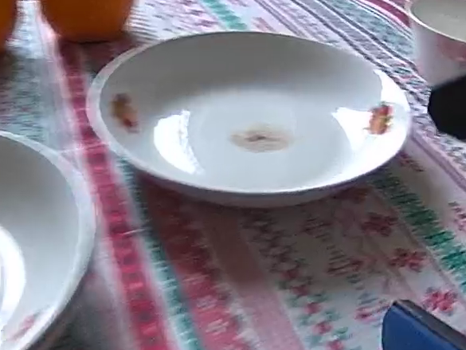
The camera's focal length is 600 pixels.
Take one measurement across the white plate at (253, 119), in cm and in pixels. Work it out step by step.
Real size ≈ 17.6 cm
Edges: (90, 119), (409, 119)
Apparent size = 409 − 90 = 319 px
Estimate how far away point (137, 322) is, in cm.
24.0
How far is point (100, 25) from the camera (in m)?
0.46
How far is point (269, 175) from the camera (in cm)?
32.2
